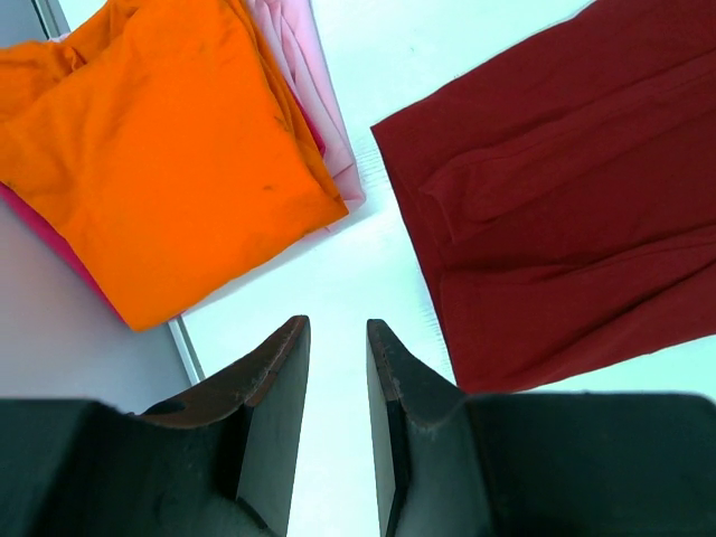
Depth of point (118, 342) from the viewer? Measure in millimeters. 385
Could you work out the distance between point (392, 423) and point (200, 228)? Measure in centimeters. 25.9
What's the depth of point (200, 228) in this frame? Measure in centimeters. 29.9
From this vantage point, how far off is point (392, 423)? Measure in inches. 2.8
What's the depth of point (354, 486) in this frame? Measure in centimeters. 38.3
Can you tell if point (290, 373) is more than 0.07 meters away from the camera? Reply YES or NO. YES
